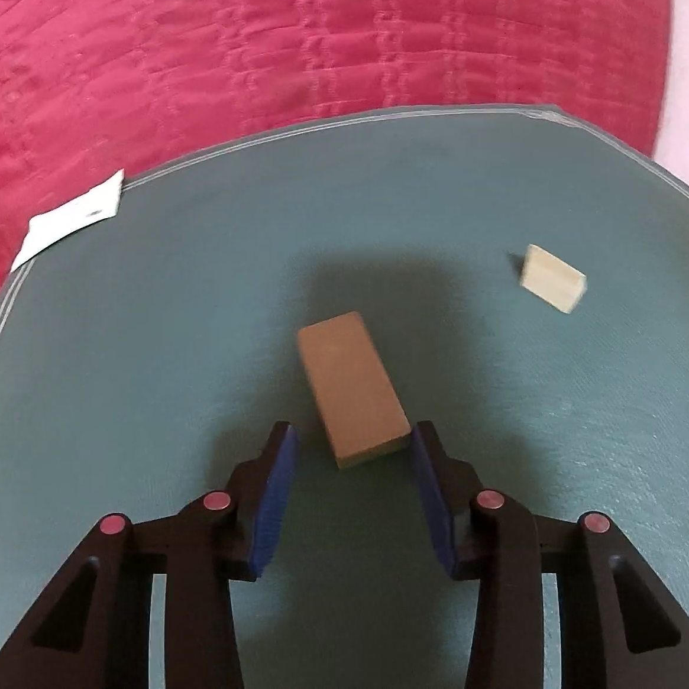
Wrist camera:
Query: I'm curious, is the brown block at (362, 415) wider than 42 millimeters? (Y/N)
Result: N
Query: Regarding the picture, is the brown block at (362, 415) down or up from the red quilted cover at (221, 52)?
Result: Down
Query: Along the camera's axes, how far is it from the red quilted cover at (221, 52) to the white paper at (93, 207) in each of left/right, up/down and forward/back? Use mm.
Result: 122 millimeters left / 196 millimeters down / 14 millimeters back
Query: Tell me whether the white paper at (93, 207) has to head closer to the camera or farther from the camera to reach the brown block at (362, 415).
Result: Closer
